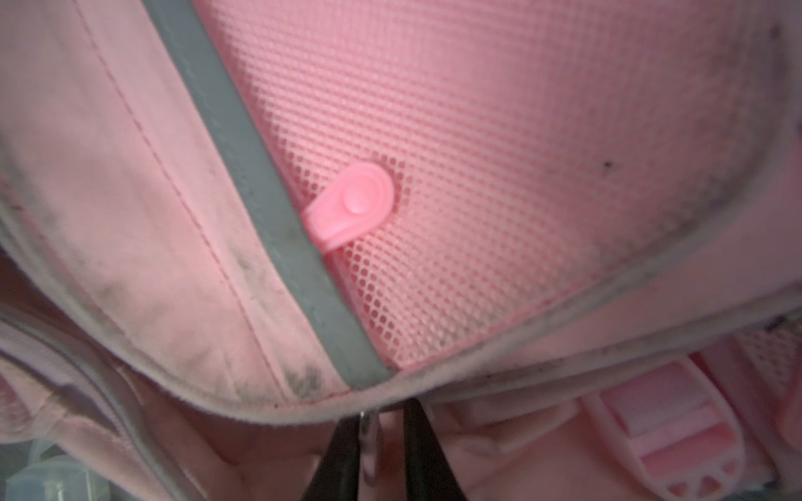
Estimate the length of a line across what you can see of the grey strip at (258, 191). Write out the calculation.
Real size: about 1.0 cm
Opposite edges: (242, 201), (281, 180)
Size in the image = sqrt((281 - 242)^2 + (201 - 180)^2) = 44 px
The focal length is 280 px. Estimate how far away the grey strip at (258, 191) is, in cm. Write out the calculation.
Distance = focal length * real size / size in the image = 280 * 1.0 / 44 = 6.4 cm
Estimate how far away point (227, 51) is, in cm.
6.7
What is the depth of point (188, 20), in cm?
6.8
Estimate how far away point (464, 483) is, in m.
0.097
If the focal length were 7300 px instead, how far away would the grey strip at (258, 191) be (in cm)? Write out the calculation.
Distance = focal length * real size / size in the image = 7300 * 1.0 / 44 = 165.9 cm
